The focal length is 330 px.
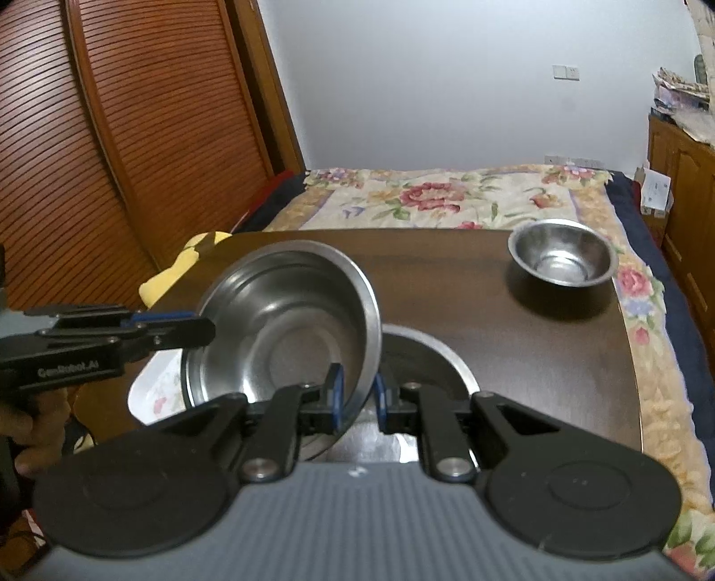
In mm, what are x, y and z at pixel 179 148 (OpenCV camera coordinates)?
(-645, -513, 972)

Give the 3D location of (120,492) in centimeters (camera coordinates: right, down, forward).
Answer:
(-4.1, 3.4, 3.7)

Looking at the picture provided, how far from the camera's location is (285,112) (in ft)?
7.137

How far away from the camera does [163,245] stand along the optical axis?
97.9 cm

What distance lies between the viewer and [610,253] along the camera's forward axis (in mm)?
291

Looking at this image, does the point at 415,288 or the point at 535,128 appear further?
the point at 535,128

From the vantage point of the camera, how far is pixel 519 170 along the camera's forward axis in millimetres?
1238

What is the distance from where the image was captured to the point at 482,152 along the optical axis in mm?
1945

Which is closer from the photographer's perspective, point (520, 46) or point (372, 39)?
point (520, 46)

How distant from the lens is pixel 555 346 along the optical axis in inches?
10.57

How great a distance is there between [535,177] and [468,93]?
95.4 cm

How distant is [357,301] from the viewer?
0.155 m

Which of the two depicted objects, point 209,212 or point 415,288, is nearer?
point 415,288

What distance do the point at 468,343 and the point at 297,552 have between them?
29.0 centimetres

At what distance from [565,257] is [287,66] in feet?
7.962

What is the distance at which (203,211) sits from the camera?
3.703 ft

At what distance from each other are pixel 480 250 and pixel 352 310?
29.9 cm
